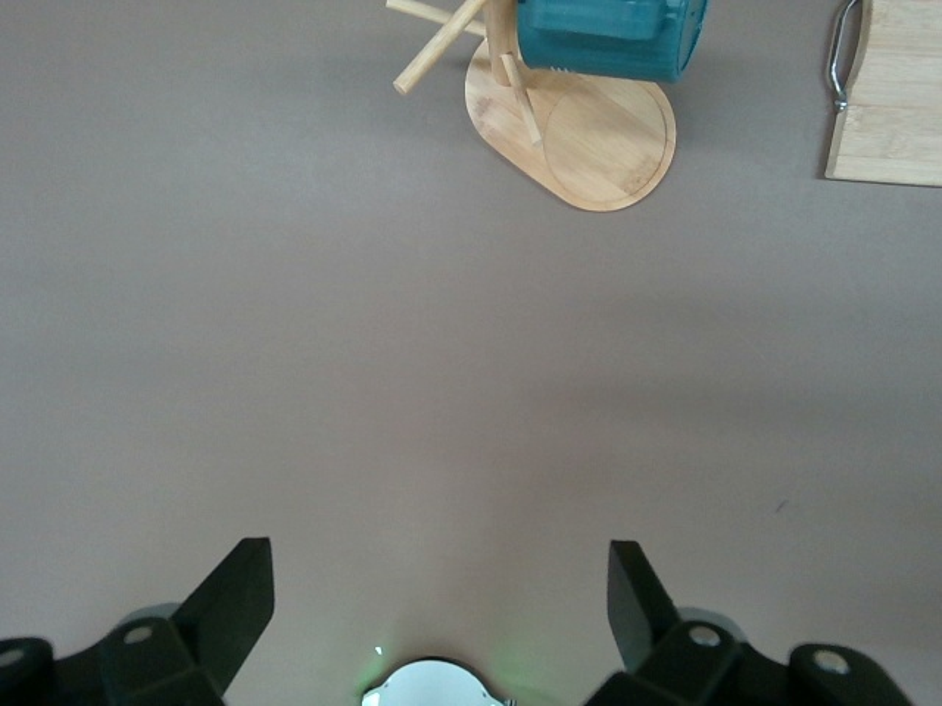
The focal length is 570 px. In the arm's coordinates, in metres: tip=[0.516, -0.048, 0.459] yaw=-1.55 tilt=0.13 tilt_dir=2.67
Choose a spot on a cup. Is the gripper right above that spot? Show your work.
Cup: pixel (613, 37)
Going straight down, the gripper lands at: (491, 331)
Offset right in the picture: about 0.079 m
Offset up in the picture: about 0.204 m
Picture right, in the arm's axes = (cos(yaw), sin(yaw)) = (cos(-1.55), sin(-1.55)) = (0.021, -1.000)
Picture up, in the arm's axes = (-sin(yaw), cos(yaw)) = (1.000, 0.021)
Move = offset right * picture right + offset up * picture up = 0.079 * (0.021, -1.000) + 0.204 * (1.000, 0.021) = (0.206, -0.075) m
Target = tip + move = (0.516, -0.048) + (0.206, -0.075) = (0.722, -0.123) m
Length of the move = sqrt(0.206^2 + (-0.075)^2) = 0.219 m
Lined up (within 0.02 m)? 0.219 >= 0.02, so no
